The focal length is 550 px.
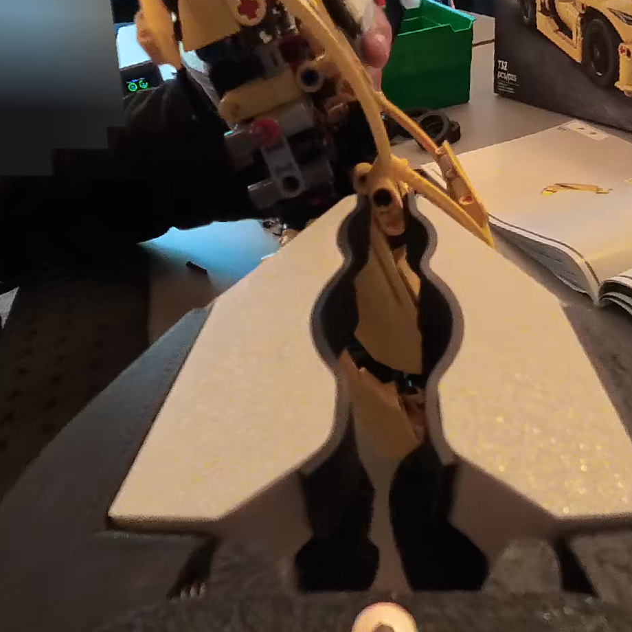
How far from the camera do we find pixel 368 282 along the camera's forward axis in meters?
0.157

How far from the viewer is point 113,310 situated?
43.0cm

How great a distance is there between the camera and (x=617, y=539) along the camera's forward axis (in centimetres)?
6.0

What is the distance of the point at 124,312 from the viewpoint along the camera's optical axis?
0.427 metres

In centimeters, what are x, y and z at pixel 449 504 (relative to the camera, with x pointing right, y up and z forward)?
(1.8, -2.4, 7.4)

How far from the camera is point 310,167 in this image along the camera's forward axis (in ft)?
0.511

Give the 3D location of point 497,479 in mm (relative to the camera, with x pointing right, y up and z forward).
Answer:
(23, -19, 67)

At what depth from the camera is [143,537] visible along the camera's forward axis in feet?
0.225

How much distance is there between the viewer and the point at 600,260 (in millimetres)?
343

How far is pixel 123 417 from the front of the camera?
0.269 ft

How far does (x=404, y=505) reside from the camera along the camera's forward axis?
27.0 centimetres
